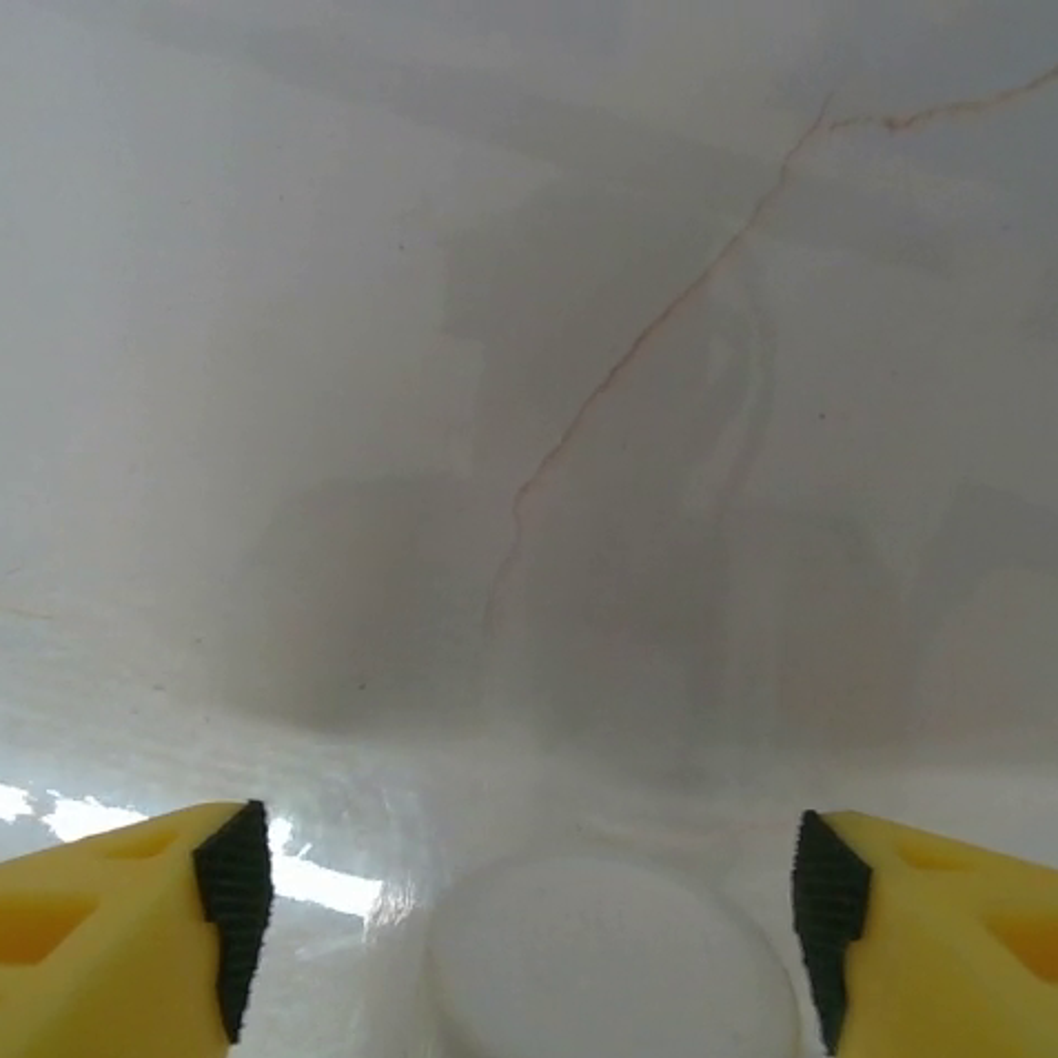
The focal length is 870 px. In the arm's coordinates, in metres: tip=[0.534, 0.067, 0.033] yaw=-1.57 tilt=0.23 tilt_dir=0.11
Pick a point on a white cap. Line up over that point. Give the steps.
White cap: pixel (566, 959)
Spot straight below the gripper: (535, 786)
Error right in the picture: about 0.004 m
Error up in the picture: about -0.024 m
Picture right, in the arm's axes = (cos(yaw), sin(yaw)) = (cos(-1.57), sin(-1.57)) = (0.001, -1.000)
Picture up, in the arm's axes = (-sin(yaw), cos(yaw)) = (1.000, 0.001)
Move = error right * picture right + error up * picture up = 0.004 * (0.001, -1.000) + (-0.024) * (1.000, 0.001) = (-0.024, -0.004) m
New position = tip + move = (0.534, 0.067) + (-0.024, -0.004) = (0.510, 0.063) m
Distance to move = sqrt((-0.024)^2 + (-0.004)^2) = 0.024 m
Already lined up (within 0.02 m)? 0.024 >= 0.02, so no
